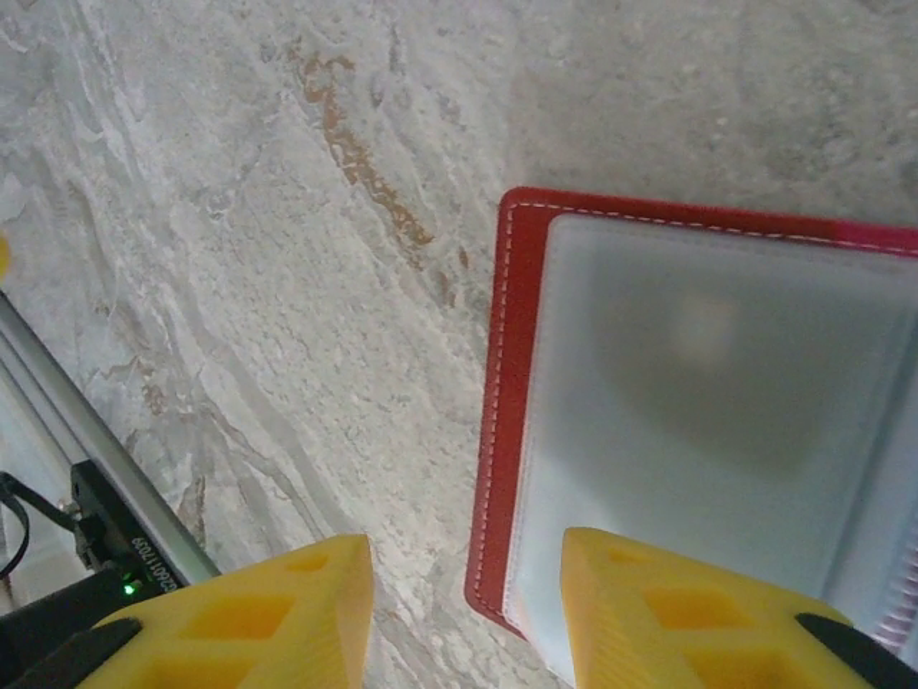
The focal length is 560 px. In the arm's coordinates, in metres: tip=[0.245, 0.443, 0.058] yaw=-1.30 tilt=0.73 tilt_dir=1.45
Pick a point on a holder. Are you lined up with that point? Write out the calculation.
Holder: at (495, 431)
Going straight down, the gripper lands at: (555, 496)
Offset right in the picture ~ -0.018 m
Offset up in the picture ~ 0.009 m
Picture right, in the arm's axes = (cos(yaw), sin(yaw)) = (cos(-1.30), sin(-1.30)) = (0.267, -0.964)
Picture up, in the arm's axes = (-sin(yaw), cos(yaw)) = (0.964, 0.267)
Move = offset right * picture right + offset up * picture up = -0.018 * (0.267, -0.964) + 0.009 * (0.964, 0.267) = (0.004, 0.020) m
New position = tip + move = (0.245, 0.443) + (0.004, 0.020) = (0.249, 0.463) m
Distance to move = sqrt(0.004**2 + 0.020**2) = 0.02040 m
Lined up (within 0.02 m)? 0.02040 >= 0.02, so no
